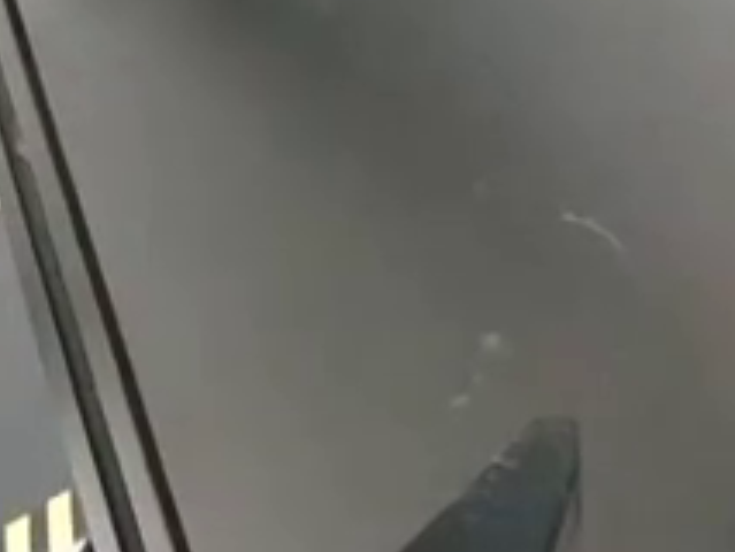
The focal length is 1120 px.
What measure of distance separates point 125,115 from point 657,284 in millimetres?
154

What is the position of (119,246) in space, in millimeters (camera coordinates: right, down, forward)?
(-60, -7, 294)

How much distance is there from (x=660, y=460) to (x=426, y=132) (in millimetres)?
94

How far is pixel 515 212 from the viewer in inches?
9.34

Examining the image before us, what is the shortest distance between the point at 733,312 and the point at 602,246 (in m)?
0.03

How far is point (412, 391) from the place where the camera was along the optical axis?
0.24m

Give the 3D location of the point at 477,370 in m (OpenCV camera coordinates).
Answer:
(0.024, 0.020, 0.232)

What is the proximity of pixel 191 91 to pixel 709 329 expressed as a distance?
5.96 inches

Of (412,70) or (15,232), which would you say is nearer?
(412,70)

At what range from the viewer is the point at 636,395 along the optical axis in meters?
0.21

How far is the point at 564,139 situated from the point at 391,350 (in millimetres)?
59

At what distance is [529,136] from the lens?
0.24m

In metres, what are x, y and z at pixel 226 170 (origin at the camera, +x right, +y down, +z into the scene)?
(-0.033, -0.026, 0.283)

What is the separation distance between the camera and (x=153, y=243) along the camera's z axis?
288 millimetres

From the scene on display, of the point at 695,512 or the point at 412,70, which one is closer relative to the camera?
the point at 695,512

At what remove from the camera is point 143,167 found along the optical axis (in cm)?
29.7

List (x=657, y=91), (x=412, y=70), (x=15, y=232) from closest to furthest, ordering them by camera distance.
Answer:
(x=657, y=91) < (x=412, y=70) < (x=15, y=232)

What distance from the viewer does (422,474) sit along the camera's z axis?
0.23 m

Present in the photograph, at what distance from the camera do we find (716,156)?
0.22 metres

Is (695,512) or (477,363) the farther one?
(477,363)

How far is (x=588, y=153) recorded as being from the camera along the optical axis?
0.761ft

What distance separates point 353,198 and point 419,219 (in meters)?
0.02

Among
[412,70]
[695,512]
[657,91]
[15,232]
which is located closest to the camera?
[695,512]
